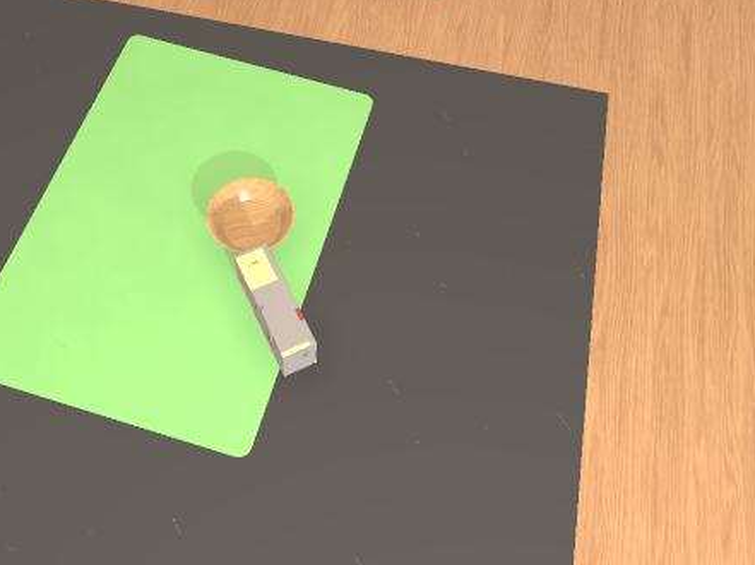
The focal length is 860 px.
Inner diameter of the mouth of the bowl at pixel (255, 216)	9cm
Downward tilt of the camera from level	64°
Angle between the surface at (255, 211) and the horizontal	0°
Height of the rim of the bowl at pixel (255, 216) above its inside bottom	2cm
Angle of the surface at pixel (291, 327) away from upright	90°
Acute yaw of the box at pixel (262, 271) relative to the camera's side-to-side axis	63°
